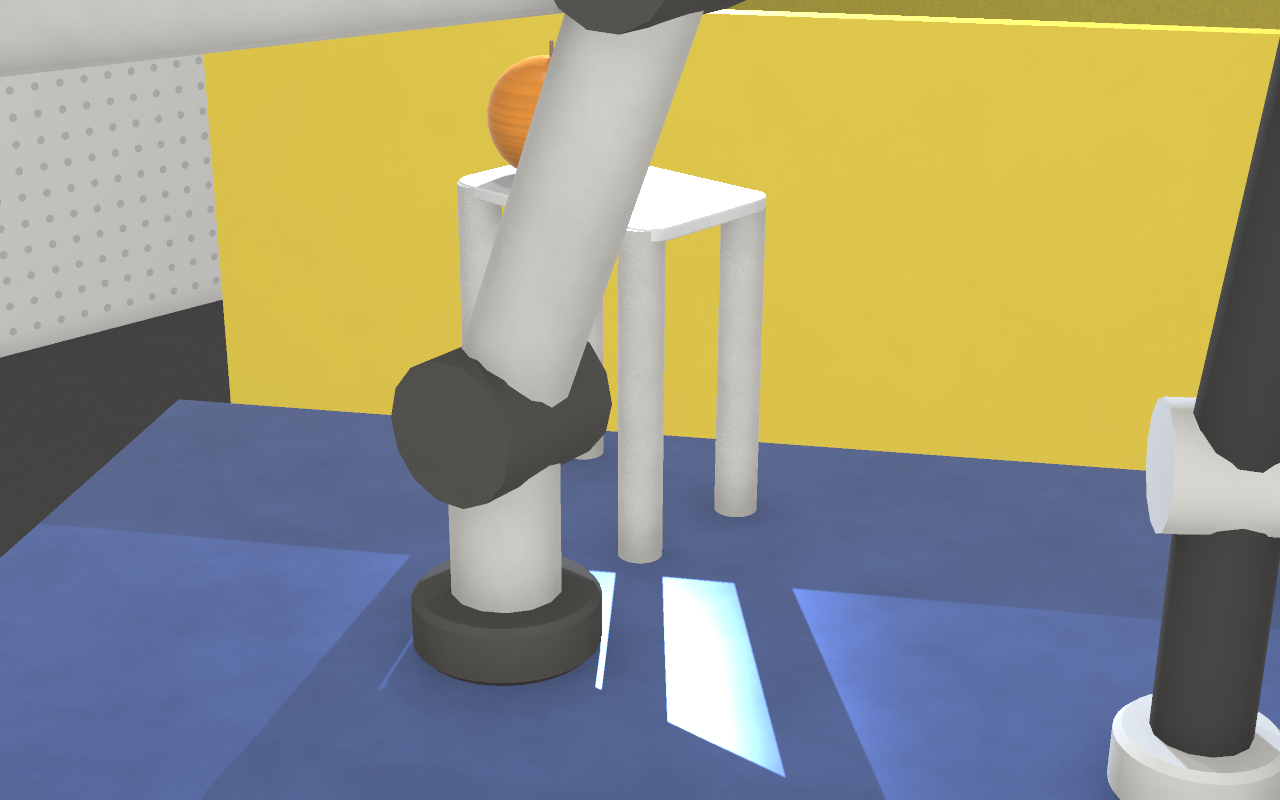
(1) Along the viewing direction, how far away is pixel (924, 462)? Answer in a sentence.
Solution: Relative to the camera, pixel (924, 462) sits at a depth of 52 in.
(2) From the camera, how far is pixel (1207, 675)? Answer in a sentence.
Solution: The range from the camera to pixel (1207, 675) is 35 in.
(3) What's the as-the-crow-flies distance from pixel (828, 394) to pixel (585, 430)? Answer in a sentence.
Solution: In the real scene, pixel (828, 394) and pixel (585, 430) are separated by 19 in, point to point.
(4) Which is nearer in depth, pixel (630, 553) or pixel (1238, 607)? Answer in a sentence.
Solution: Out of pixel (630, 553) and pixel (1238, 607), closest to the camera is pixel (1238, 607).
